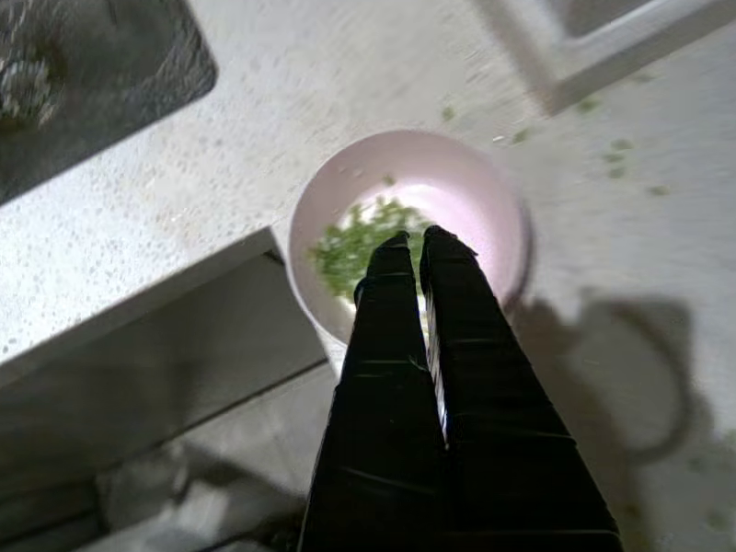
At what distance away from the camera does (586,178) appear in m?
0.33

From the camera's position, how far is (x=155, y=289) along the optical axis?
36.9 cm

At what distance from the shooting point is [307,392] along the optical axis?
1.16m

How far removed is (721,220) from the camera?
1.022ft

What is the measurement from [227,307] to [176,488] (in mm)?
825

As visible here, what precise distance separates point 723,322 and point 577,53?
0.16m

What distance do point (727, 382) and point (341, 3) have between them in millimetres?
310

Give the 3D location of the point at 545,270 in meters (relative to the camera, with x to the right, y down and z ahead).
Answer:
(0.096, -0.003, 0.322)

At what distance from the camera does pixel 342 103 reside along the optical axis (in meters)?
0.36

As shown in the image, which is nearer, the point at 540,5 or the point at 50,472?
the point at 540,5

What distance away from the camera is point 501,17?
31.9 centimetres

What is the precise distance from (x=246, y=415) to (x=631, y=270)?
3.256 feet

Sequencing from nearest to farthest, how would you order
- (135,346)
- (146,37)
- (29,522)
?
(135,346) < (146,37) < (29,522)

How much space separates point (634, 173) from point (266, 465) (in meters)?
1.00

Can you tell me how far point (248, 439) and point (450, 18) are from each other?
99.1cm

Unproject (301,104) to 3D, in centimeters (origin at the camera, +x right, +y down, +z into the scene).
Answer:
(-4.1, -10.5, 36.6)

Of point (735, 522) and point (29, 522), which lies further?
point (29, 522)

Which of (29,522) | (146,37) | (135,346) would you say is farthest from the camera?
(29,522)

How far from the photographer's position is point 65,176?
0.39 metres

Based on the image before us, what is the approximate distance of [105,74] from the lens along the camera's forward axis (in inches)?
25.62

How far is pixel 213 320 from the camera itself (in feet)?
1.76

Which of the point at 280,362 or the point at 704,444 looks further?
the point at 280,362

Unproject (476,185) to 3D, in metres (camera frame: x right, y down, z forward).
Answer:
(0.061, -0.051, 0.337)
